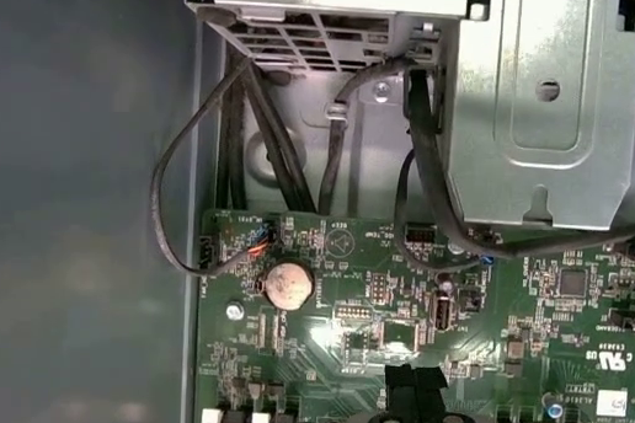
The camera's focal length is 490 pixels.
- To pick up the coin battery at column 287, row 285, how wide is it across in cm?
- about 2.1 cm
- depth check: the metal drive cage at column 545, row 55 vs the coin battery at column 287, row 285, which is farther
- the coin battery
